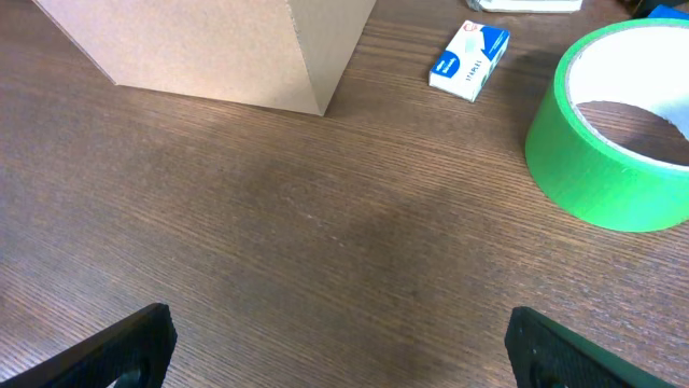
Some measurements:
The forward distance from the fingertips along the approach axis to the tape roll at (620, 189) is 0.065m.
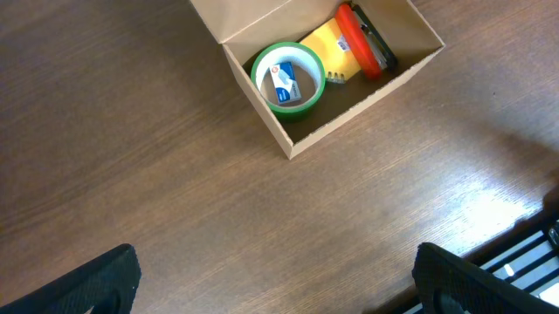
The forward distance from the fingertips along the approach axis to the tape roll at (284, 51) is 0.306m.
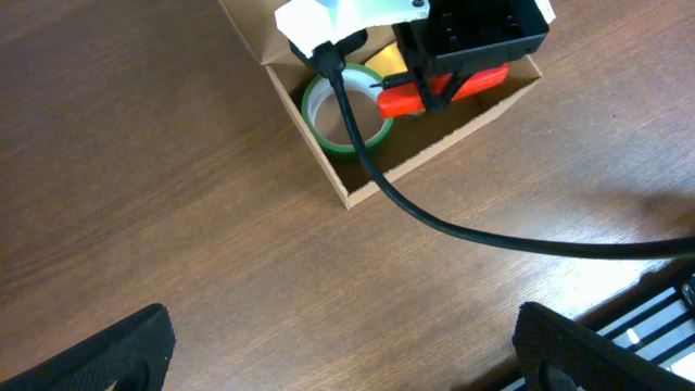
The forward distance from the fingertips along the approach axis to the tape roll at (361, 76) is 0.306m.
